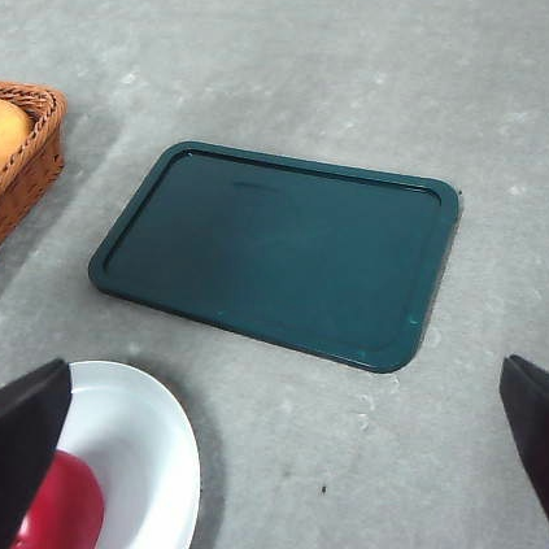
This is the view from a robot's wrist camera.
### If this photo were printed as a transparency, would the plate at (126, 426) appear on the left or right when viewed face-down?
right

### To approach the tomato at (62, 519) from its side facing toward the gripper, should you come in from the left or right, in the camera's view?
right

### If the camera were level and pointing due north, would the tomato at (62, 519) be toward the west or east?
west

